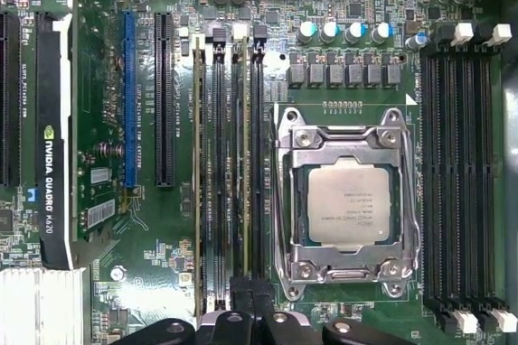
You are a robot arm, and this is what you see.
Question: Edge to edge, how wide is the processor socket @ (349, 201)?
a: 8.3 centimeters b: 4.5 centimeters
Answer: b

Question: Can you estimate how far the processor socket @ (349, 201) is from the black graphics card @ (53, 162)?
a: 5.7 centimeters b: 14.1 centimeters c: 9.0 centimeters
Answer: b

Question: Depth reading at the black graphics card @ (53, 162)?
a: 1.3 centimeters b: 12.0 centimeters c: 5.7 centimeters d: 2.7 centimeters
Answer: b

